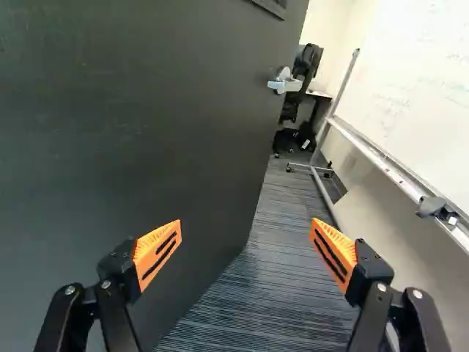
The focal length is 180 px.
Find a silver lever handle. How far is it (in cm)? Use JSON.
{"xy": [283, 83], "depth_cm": 55.4}
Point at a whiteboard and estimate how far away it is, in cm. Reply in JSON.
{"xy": [406, 95], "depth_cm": 88.3}
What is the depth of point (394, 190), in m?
1.001
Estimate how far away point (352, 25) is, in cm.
205.5
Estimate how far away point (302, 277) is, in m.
1.073
